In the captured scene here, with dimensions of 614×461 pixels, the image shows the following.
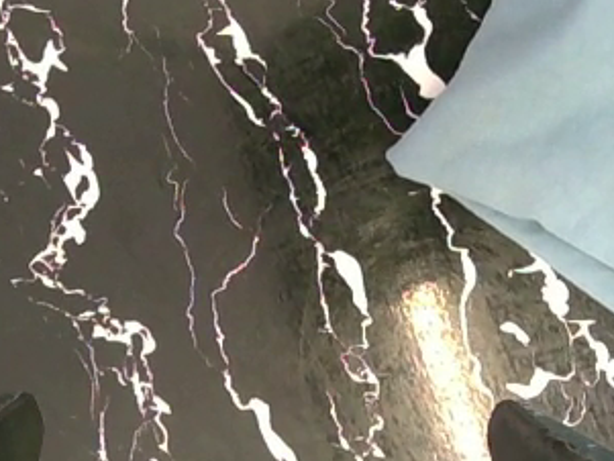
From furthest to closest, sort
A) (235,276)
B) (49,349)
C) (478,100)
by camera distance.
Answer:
(49,349) → (235,276) → (478,100)

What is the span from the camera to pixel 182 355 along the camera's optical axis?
1.105 feet

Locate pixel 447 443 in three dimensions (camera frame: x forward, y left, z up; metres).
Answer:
(0.304, -0.054, -0.083)

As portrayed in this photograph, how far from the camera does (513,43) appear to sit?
26.2 centimetres

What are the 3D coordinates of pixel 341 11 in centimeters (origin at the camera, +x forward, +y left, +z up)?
(29.9, -1.2, 7.9)

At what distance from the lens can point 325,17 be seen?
11.86 inches

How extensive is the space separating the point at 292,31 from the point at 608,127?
119 mm

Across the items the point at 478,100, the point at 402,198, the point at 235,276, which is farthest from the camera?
the point at 235,276

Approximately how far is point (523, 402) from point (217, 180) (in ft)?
0.480

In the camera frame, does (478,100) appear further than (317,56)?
No

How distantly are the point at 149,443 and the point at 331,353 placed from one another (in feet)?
0.322

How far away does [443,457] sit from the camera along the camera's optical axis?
1.000 feet

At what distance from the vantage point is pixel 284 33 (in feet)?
1.007

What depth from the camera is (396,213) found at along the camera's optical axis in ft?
0.986

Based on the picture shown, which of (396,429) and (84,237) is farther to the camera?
(84,237)

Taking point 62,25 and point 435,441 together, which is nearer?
point 435,441

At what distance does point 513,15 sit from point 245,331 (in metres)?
0.156

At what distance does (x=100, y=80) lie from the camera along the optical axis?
0.334 meters

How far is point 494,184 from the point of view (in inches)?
10.83

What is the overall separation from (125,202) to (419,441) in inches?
6.15

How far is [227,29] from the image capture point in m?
0.314

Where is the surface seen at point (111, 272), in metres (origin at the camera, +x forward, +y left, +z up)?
(0.343, 0.085, -0.018)

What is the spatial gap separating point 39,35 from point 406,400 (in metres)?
0.215
